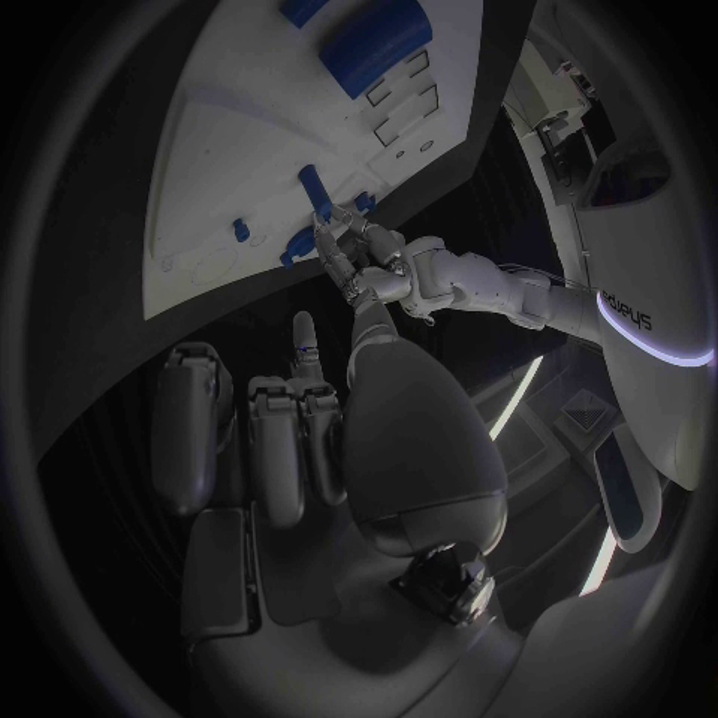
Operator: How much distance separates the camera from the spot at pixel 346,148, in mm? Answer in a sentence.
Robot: The distance from the camera to the spot at pixel 346,148 is 170 mm.
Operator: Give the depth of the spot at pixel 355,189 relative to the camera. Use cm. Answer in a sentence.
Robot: Along the camera's viewing axis, the spot at pixel 355,189 is 26.1 cm out.
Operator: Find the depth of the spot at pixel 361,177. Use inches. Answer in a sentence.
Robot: From the viewpoint of this photo, the spot at pixel 361,177 is 9.4 in away.
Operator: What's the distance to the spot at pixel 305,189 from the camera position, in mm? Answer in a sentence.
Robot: Looking through the camera, the spot at pixel 305,189 is about 156 mm away.
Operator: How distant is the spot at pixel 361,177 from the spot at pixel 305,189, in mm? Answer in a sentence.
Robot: As the crow flies, the spot at pixel 305,189 to the spot at pixel 361,177 is 128 mm.
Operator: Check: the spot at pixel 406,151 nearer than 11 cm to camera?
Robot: no
